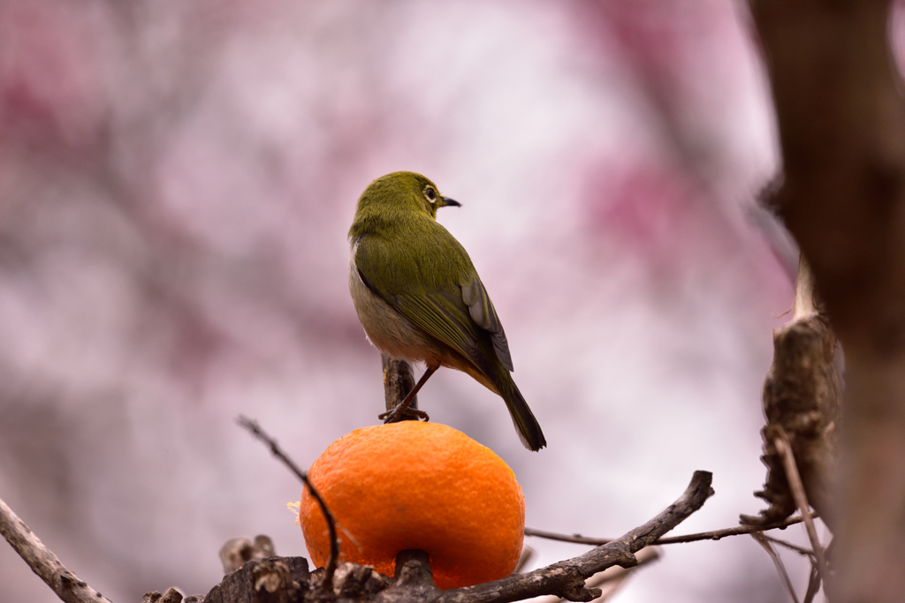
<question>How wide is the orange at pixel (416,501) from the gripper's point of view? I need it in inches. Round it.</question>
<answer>Approximately 3 inches</answer>
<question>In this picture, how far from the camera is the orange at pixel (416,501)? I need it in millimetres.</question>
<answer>Approximately 404 millimetres</answer>
